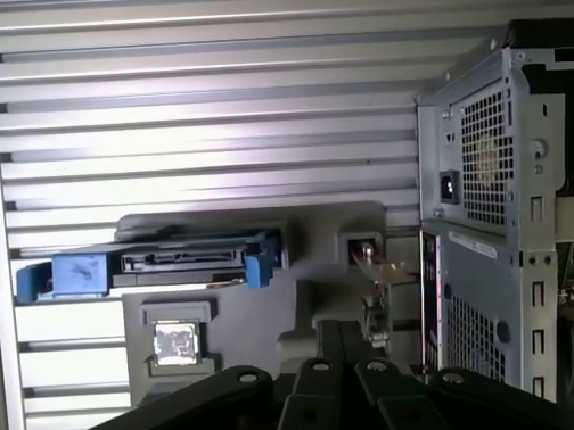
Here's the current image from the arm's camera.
The depth at the surface at [115, 2] is 36 cm.
The depth at the surface at [278, 16] is 36 cm.
The depth at the surface at [426, 82] is 36 cm.
The depth at the surface at [551, 2] is 35 cm.
The depth at the surface at [161, 49] is 36 cm.
